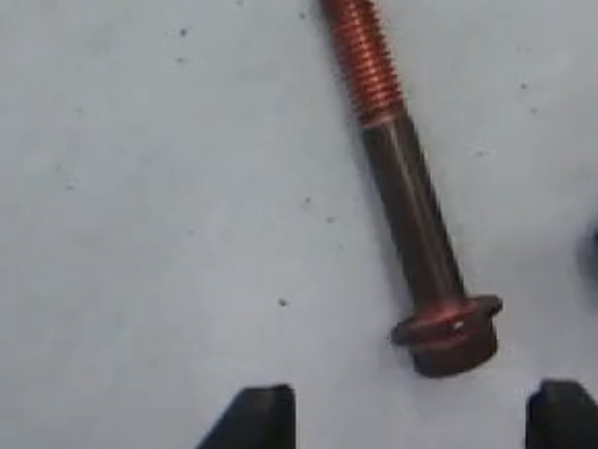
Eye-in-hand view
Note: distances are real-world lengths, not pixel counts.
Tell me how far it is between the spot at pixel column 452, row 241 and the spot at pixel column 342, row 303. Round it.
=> 2 cm
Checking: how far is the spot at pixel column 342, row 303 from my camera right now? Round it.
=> 19 cm
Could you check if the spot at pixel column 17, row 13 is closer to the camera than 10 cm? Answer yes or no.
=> No
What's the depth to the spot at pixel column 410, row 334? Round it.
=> 18 cm
